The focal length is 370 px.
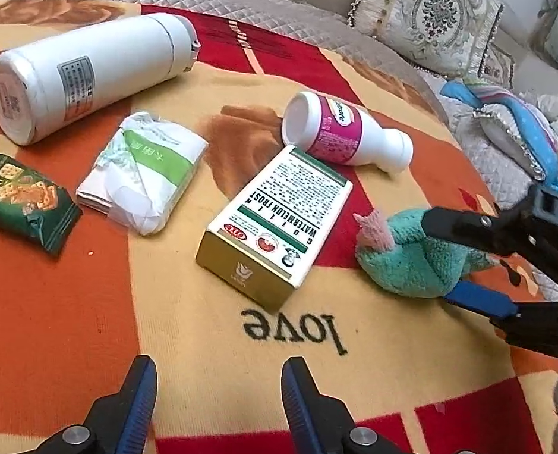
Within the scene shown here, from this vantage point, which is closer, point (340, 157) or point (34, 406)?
point (34, 406)

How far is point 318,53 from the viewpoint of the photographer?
1.646 ft

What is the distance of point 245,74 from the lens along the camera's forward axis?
352mm

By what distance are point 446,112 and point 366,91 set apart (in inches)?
39.60

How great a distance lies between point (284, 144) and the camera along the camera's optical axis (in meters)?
0.28

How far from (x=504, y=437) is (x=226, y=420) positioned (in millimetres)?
201

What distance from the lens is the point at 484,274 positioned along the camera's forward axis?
0.963ft

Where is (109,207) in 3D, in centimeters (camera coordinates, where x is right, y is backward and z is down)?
(-8.5, -17.3, -1.2)

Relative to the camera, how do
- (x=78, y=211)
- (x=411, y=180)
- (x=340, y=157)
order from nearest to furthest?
1. (x=78, y=211)
2. (x=340, y=157)
3. (x=411, y=180)

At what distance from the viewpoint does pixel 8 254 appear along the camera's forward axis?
14.0 centimetres

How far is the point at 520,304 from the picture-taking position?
0.662 ft

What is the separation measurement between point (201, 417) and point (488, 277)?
27.8cm

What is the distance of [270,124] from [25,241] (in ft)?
0.70

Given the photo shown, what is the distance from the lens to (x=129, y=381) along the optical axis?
9.5 centimetres

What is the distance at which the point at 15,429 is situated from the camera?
0.314 ft

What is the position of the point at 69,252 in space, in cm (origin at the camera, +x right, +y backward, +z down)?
(-10.1, -15.6, 1.0)

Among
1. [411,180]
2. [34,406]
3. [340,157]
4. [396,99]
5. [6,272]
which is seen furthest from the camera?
[396,99]

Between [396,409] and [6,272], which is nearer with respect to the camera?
[6,272]

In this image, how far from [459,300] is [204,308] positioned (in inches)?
6.69

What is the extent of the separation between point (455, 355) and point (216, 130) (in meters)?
0.23

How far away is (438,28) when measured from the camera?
129.3 centimetres

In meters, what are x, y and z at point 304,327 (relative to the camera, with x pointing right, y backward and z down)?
(0.014, -0.182, 0.051)

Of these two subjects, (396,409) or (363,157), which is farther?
(363,157)
